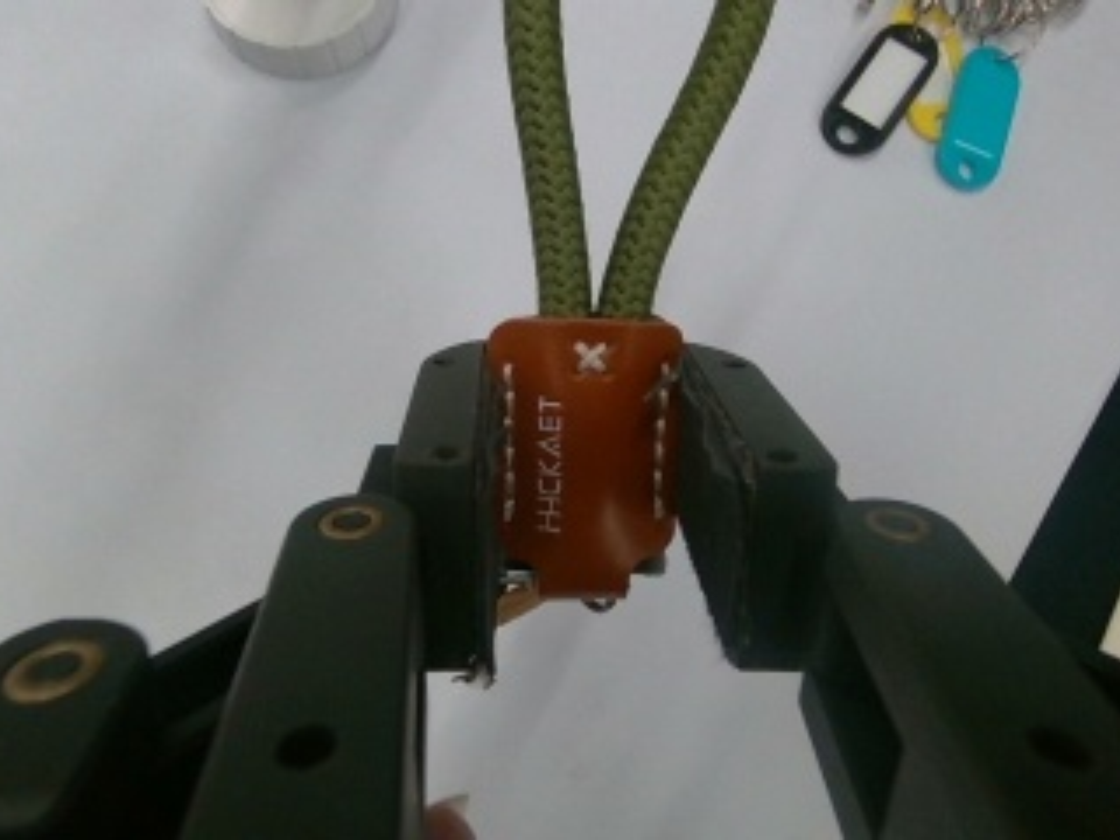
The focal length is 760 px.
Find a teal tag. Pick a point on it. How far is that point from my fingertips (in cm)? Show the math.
Where the fingertips would meet: pixel (569, 387), depth ≈ 10.8 cm
Teal tag: pixel (981, 113), depth ≈ 23.9 cm
Ahead = object depth − fingertip depth = 23.9 − 10.8 = 13.1 cm
Right of the fingertips ≈ 13.7 cm
Down from the fingertips ≈ -9.3 cm
Total distance = √(ahead² + right² + down²) = √(13.1² + 13.7² + (-9.3)²) = 21.1 cm
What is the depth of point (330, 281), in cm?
22.6
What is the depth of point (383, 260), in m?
0.227
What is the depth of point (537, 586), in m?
0.109
